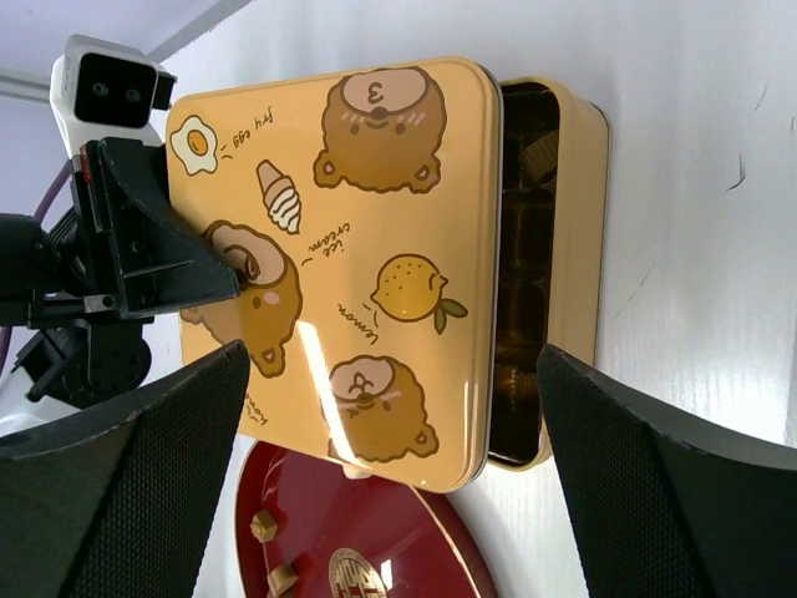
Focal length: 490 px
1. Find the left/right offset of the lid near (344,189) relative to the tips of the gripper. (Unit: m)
Left 0.021 meters.
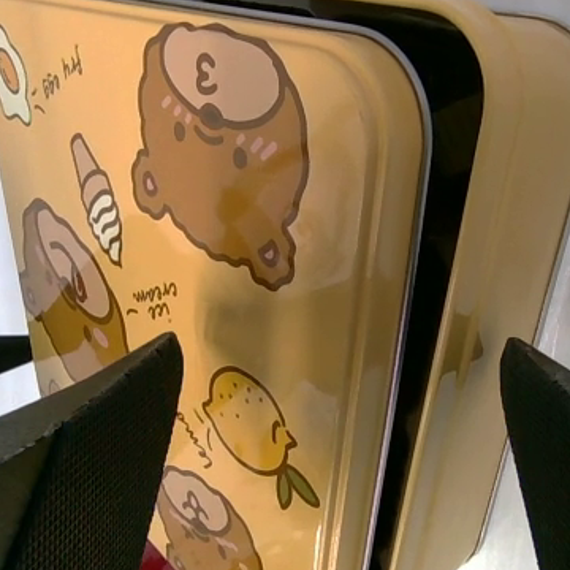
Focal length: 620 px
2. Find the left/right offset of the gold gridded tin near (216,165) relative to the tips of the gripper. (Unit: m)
Left 0.024 meters.
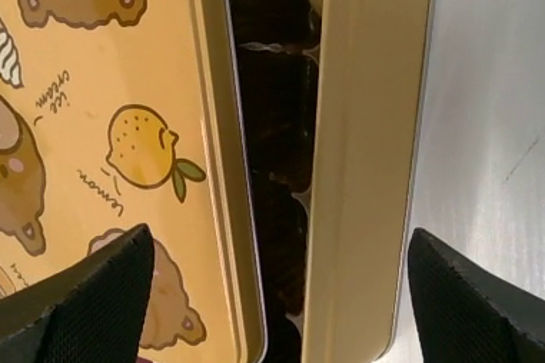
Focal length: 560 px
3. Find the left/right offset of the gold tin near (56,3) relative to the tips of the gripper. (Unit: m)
Left 0.068 meters.
